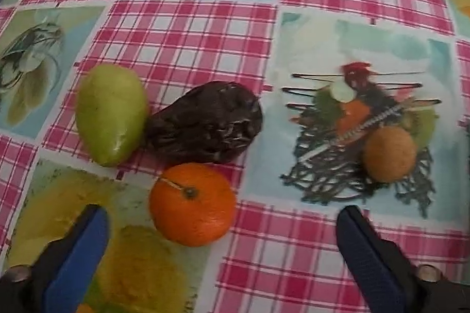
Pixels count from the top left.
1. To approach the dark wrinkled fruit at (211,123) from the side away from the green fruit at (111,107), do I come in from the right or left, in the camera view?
Right.
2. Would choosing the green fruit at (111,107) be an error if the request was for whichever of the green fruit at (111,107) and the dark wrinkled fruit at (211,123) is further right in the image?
Yes.
